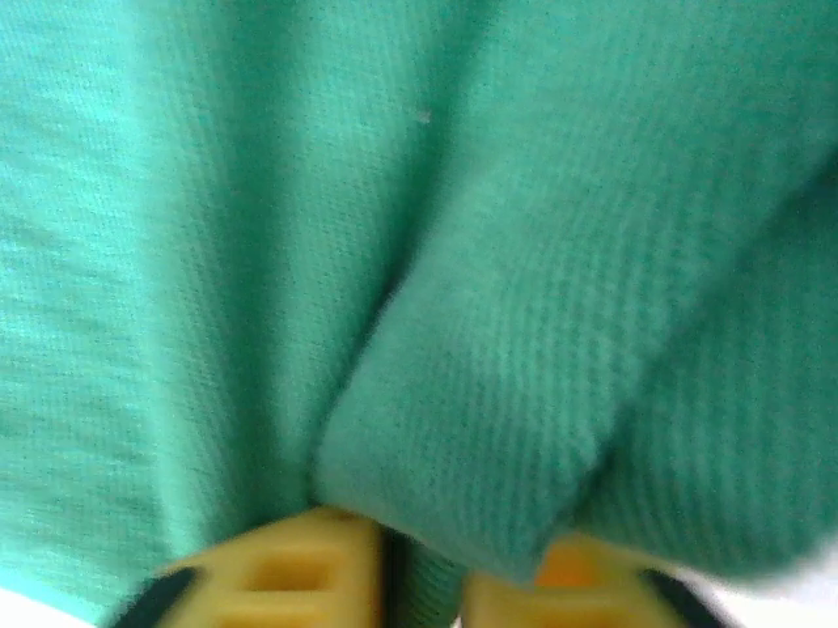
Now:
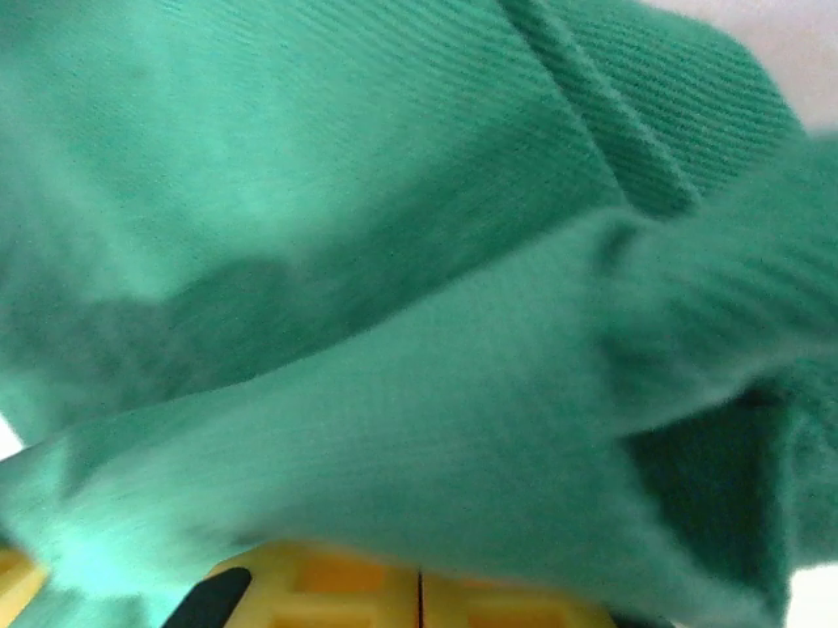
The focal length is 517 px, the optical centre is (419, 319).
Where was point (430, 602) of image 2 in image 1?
on the gripper
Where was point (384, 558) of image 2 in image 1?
on the gripper
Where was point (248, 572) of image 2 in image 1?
on the gripper
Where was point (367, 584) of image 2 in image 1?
on the gripper
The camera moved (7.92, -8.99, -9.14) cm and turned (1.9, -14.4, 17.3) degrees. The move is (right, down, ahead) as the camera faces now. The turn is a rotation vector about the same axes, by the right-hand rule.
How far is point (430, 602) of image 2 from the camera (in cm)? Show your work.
In image 1: it moves with the camera, so can't triangulate
Estimated depth ~ 5.8 cm
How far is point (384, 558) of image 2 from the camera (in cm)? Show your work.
In image 1: it moves with the camera, so can't triangulate
Estimated depth ~ 6.6 cm
